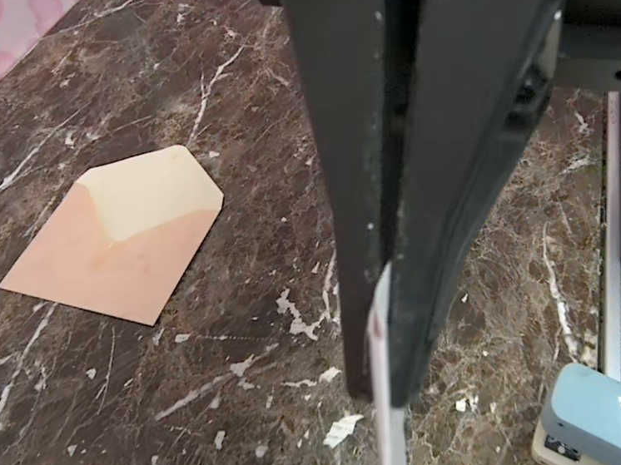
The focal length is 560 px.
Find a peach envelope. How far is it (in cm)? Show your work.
Location: (107, 257)
Edges: (76, 306), (168, 147)
Size in the image = √((168 - 76)² + (306 - 147)²) = 184 px
Actual size ≈ 16.7 cm
Distance = focal length × actual size / size in the image = 560 × 16.7 / 184 = 50.8 cm
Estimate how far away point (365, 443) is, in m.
0.358
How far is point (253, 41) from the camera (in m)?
0.667
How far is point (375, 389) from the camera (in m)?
0.096
